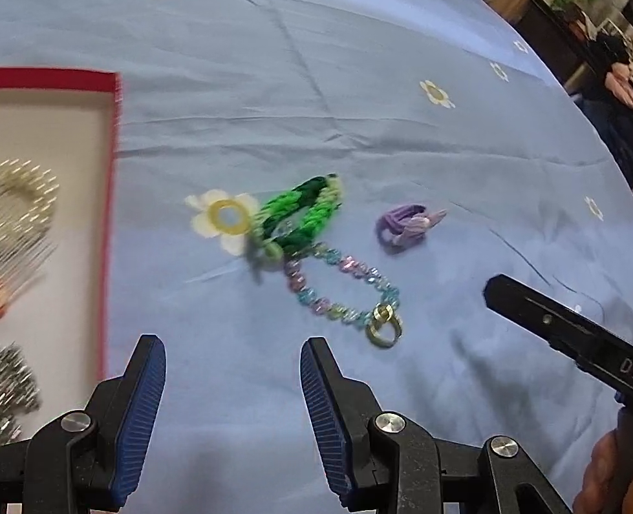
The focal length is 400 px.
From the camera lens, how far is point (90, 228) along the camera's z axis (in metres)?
0.184

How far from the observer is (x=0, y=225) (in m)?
0.152

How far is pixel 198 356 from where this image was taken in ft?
0.588

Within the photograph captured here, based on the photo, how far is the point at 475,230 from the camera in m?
0.332

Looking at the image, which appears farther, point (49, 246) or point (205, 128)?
point (205, 128)

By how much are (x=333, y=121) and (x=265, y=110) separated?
0.201 feet

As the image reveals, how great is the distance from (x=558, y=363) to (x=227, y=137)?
0.328 m

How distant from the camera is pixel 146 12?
0.973ft

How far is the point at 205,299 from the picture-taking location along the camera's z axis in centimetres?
19.6

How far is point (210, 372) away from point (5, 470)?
0.124 metres

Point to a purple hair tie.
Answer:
[406,225]

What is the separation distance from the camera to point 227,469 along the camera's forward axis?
0.157m

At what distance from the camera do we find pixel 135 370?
0.092 metres

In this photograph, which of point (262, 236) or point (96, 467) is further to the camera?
point (262, 236)

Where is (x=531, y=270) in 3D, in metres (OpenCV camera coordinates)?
(0.208, 0.014, 0.344)

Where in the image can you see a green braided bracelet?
(303, 208)

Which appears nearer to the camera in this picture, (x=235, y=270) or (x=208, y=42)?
(x=235, y=270)

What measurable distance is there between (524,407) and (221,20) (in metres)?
0.426

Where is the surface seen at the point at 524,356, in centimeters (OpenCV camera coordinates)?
(16.8, 7.7, 28.1)

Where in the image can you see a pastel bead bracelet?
(331, 310)

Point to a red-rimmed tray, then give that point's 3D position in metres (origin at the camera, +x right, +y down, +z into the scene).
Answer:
[76, 199], at (-0.130, -0.032, 0.189)
